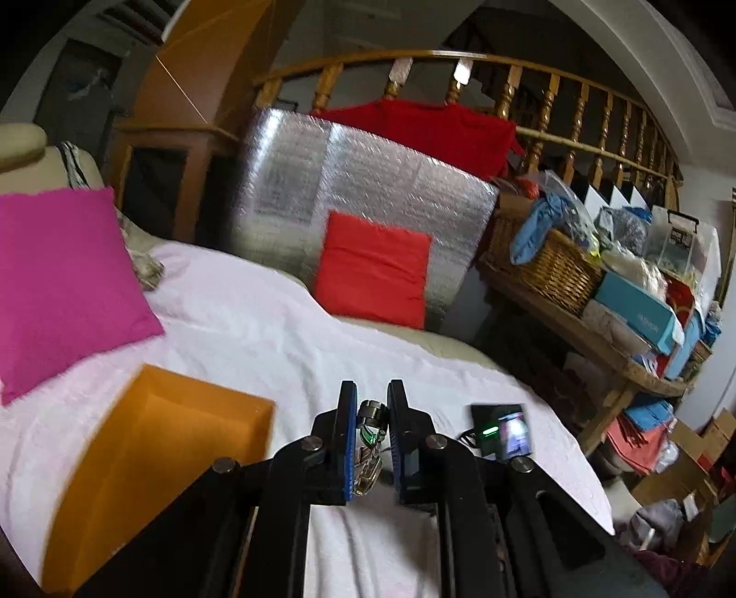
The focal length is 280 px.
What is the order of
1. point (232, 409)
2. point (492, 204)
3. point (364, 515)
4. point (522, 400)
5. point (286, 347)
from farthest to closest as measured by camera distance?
1. point (492, 204)
2. point (522, 400)
3. point (286, 347)
4. point (232, 409)
5. point (364, 515)

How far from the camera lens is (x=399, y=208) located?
1.017 metres

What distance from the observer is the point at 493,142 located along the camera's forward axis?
0.922m

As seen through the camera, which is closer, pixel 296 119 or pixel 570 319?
pixel 570 319

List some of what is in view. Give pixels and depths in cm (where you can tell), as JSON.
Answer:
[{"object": "silver foil panel", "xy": [368, 184], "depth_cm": 96.5}, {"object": "magenta cushion", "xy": [59, 285]}, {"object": "wicker basket", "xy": [548, 266], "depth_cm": 73.0}, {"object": "green light", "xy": [489, 432], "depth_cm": 19.9}, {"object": "open orange box", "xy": [157, 464], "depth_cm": 22.1}, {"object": "white towel", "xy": [276, 331], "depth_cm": 58.2}]

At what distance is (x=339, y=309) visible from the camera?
868 millimetres

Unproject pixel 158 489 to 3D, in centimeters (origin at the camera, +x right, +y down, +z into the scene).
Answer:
(-22.6, 18.9, 19.6)

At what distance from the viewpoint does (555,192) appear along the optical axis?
2.229 feet

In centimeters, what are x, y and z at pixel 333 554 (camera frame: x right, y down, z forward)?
(-3.6, 25.1, 21.5)

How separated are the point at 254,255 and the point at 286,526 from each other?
3.629ft

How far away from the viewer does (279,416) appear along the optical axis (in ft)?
1.251

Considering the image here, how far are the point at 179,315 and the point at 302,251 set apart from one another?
0.606 metres

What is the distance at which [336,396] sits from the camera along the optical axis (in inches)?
18.19

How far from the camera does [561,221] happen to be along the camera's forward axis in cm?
67.5

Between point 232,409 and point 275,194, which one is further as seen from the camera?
point 275,194

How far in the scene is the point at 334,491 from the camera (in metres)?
0.065

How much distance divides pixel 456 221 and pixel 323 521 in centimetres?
107.8

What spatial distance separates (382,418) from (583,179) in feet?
5.861
